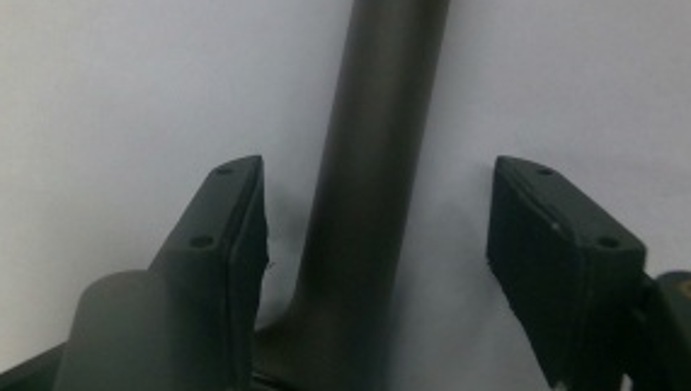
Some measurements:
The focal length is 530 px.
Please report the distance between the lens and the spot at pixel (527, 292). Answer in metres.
0.082
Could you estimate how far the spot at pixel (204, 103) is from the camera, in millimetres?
120
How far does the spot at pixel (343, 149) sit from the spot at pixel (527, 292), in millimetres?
36
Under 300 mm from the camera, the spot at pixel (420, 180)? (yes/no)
Yes.
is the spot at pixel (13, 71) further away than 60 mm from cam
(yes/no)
Yes.
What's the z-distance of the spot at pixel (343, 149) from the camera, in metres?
0.087
